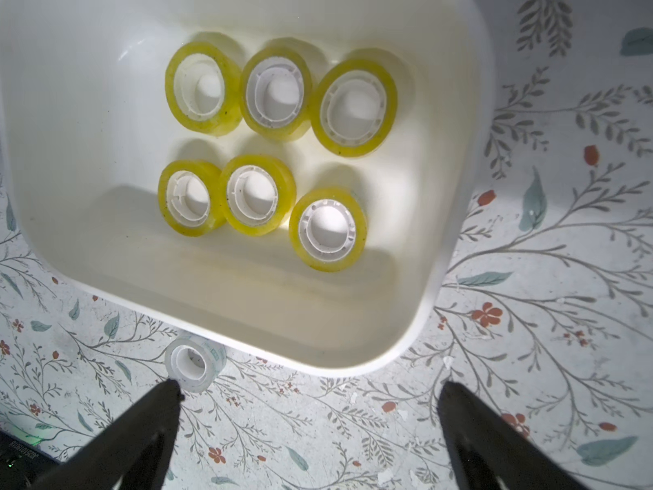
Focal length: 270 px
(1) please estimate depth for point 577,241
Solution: About 15.9 cm.
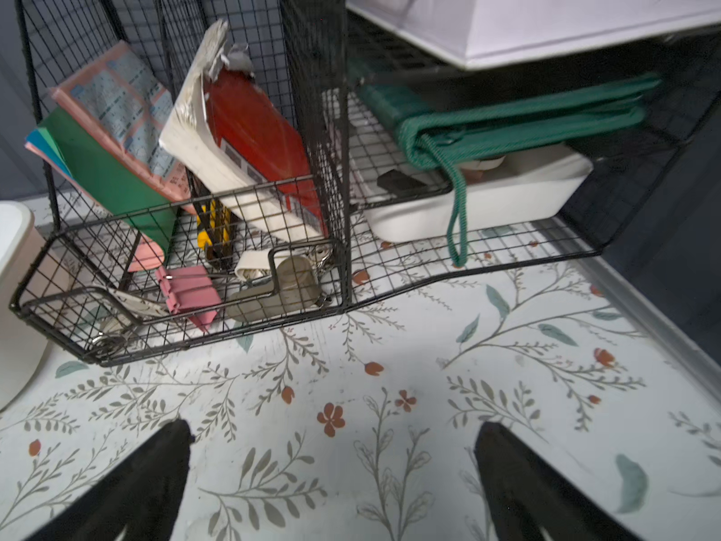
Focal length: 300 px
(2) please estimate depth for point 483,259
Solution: About 26.4 cm.
